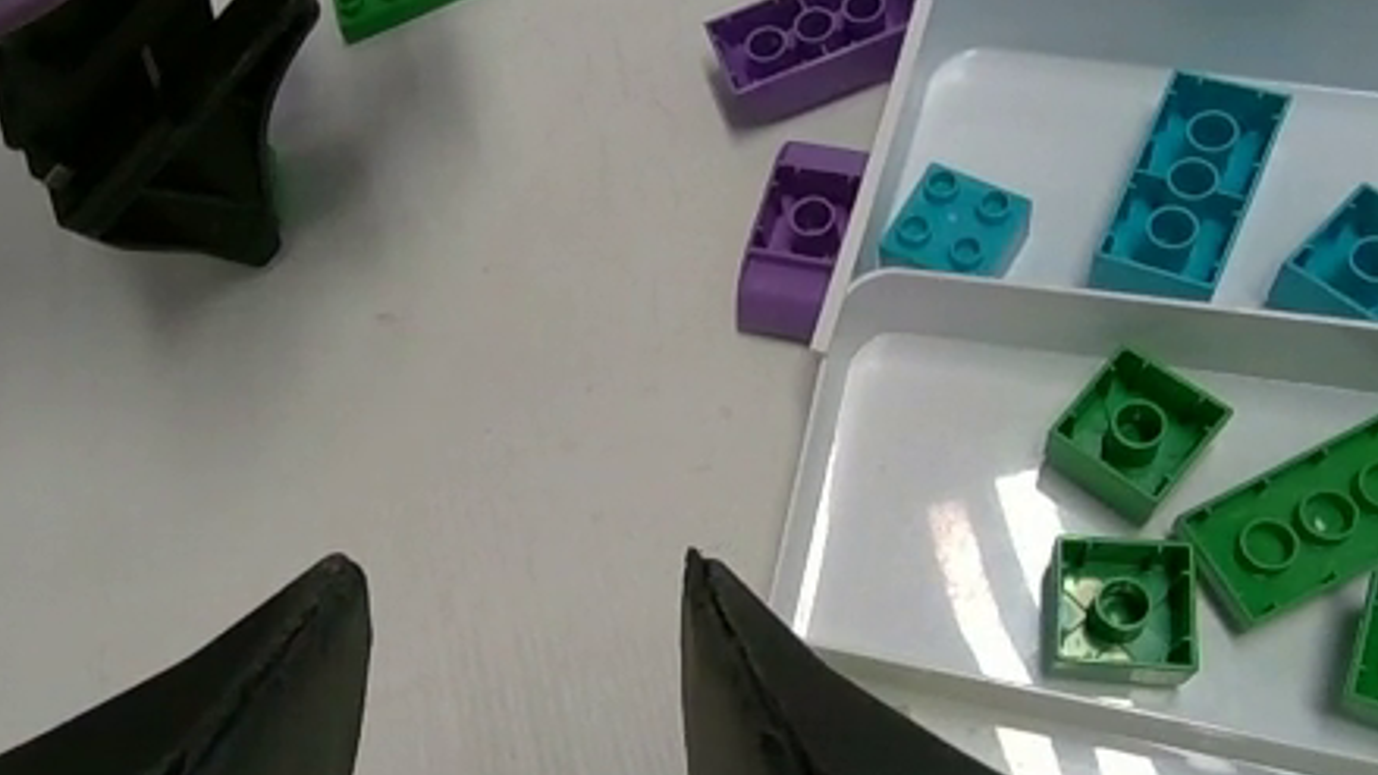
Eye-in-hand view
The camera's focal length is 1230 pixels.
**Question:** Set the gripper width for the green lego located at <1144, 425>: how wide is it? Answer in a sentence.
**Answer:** The green lego located at <1144, 425> is approximately 1.3 inches in width.

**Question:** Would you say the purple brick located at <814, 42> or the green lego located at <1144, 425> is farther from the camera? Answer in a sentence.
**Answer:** Seen from the camera, of the purple brick located at <814, 42> and the green lego located at <1144, 425> the further one is the purple brick.

